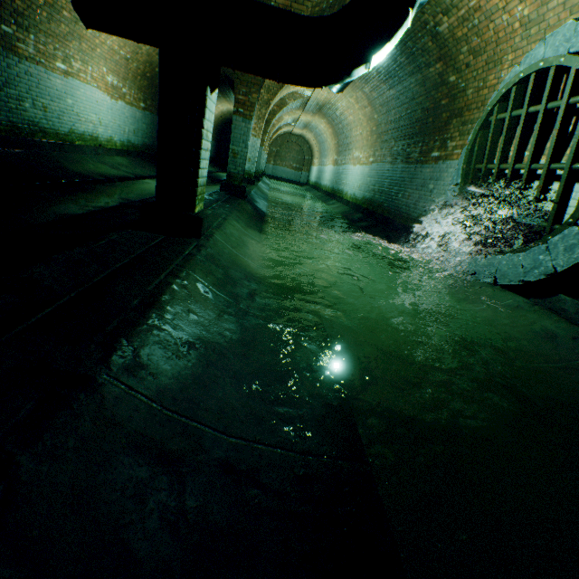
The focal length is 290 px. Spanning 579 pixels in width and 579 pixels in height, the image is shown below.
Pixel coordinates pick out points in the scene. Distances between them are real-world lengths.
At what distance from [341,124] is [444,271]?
43.4 ft

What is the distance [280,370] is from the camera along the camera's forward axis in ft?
6.22

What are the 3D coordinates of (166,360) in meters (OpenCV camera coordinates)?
(-0.61, 0.35, 1.43)

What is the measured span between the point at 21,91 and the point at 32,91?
0.33 metres

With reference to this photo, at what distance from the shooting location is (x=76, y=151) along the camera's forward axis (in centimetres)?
840

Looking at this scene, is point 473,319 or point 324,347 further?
point 473,319

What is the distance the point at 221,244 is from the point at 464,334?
2940 millimetres

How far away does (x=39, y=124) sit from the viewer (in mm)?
7062

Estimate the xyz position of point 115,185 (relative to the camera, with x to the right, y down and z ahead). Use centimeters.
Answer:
(-462, -275, 769)

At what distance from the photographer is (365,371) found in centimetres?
238

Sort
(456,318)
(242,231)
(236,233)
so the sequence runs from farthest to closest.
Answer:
(242,231)
(236,233)
(456,318)

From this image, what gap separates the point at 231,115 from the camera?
997 inches

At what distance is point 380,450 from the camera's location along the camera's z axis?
1679mm

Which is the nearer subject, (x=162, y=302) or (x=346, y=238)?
(x=162, y=302)

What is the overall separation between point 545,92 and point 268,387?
16.5ft

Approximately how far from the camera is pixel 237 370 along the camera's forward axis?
1.73 meters

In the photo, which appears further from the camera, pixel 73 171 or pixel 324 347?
pixel 73 171

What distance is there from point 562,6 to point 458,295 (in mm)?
3961

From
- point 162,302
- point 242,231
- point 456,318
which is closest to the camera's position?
point 162,302

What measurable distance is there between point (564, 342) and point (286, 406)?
3340 mm

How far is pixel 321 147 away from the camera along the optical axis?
2336 cm

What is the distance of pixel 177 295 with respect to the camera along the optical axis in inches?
75.8

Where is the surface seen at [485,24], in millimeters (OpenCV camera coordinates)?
(3314, -4477, 4898)
